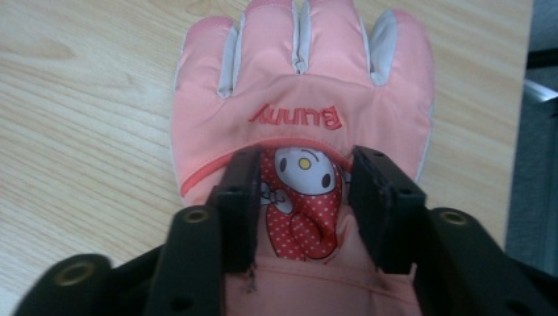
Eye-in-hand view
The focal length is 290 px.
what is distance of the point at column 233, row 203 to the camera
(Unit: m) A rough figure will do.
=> 0.07
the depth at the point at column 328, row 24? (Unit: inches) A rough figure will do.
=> 4
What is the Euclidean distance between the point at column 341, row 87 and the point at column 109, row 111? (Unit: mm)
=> 105
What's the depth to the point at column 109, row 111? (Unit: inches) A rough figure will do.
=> 5
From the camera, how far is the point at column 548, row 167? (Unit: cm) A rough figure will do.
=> 88
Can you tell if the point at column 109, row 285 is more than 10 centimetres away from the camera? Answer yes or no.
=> No.
